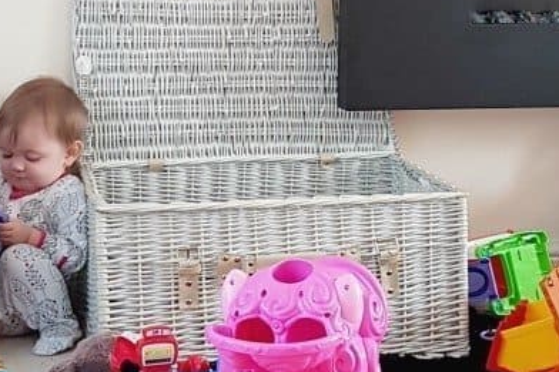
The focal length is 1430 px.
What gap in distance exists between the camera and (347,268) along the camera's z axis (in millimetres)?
1913

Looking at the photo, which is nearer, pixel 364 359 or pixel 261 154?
pixel 364 359

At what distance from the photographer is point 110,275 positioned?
2315 millimetres

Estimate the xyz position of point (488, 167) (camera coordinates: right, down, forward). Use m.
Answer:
(0.43, -0.04, 2.98)

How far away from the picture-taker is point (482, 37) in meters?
2.74

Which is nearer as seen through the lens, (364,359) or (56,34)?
(364,359)

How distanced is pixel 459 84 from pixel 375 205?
46 cm

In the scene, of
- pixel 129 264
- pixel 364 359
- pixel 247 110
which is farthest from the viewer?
pixel 247 110

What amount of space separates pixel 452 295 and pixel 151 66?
0.74m

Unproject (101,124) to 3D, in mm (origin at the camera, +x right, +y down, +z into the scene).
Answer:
(-336, -116, 2694)

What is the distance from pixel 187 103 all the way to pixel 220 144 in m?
0.10

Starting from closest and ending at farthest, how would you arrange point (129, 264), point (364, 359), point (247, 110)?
1. point (364, 359)
2. point (129, 264)
3. point (247, 110)

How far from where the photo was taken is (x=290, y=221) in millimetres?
2372

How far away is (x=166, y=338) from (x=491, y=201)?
125 centimetres

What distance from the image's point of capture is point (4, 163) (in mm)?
2549

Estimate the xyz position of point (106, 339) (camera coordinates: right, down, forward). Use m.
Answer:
(-0.26, 0.23, 2.14)

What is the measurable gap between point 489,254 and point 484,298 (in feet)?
0.27

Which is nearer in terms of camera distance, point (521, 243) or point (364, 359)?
point (364, 359)

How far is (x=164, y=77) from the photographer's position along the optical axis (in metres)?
2.73

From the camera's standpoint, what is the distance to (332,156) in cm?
281

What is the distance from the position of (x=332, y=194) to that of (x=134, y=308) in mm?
627

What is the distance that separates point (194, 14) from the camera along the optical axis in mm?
2739

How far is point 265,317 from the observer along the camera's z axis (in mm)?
1808
